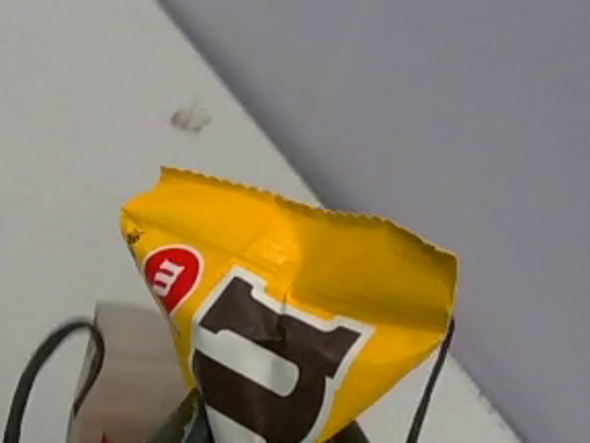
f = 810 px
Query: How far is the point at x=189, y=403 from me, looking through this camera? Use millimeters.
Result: 130
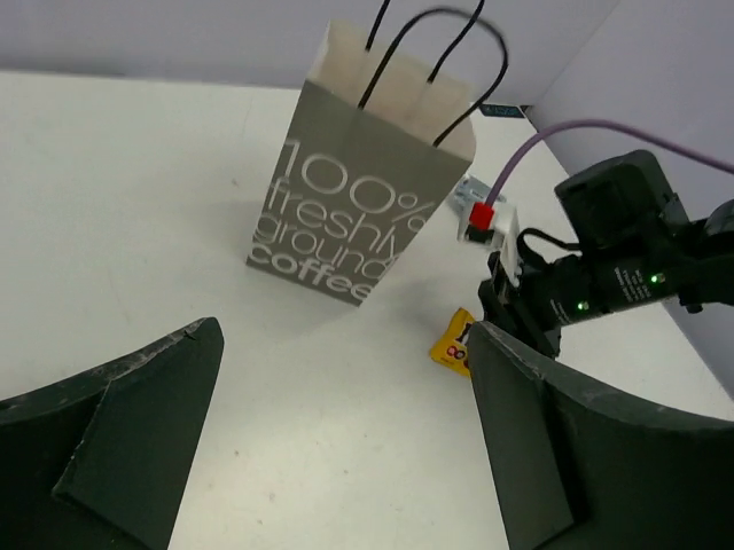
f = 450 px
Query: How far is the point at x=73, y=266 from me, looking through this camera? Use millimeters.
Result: 395
